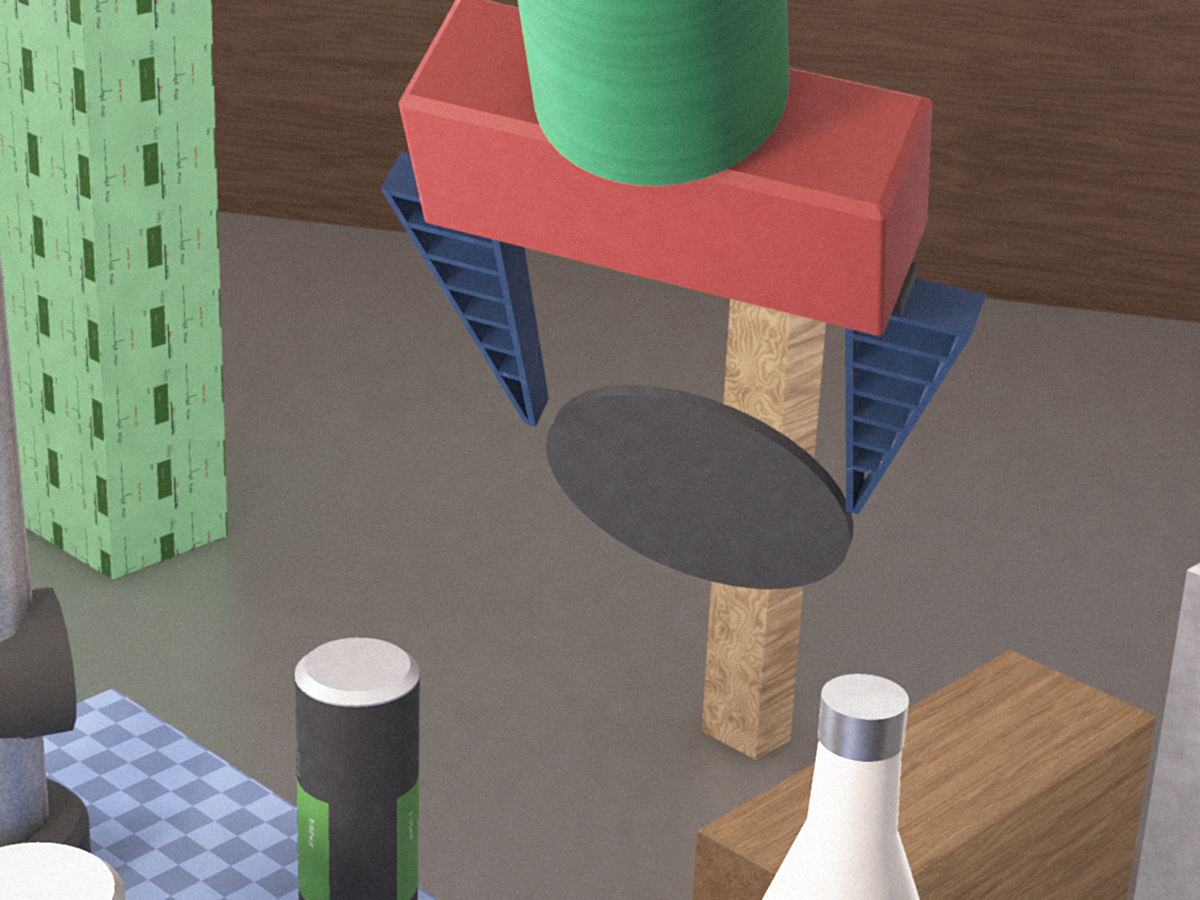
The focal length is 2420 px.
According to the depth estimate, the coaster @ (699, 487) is 76 centimeters from the camera.
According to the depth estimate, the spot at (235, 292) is 407 centimeters from the camera.
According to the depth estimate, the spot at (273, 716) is 287 centimeters from the camera.
